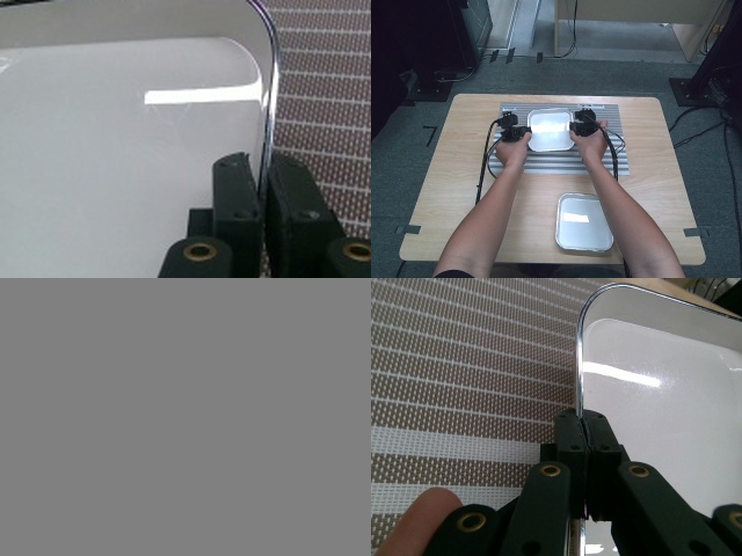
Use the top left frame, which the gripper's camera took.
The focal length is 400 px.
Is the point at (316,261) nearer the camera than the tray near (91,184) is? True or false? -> true
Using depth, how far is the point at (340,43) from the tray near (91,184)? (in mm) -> 121
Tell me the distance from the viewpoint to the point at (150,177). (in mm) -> 141
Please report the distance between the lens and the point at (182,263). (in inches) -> 2.6
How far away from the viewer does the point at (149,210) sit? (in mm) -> 134
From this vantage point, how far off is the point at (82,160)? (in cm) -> 15.8
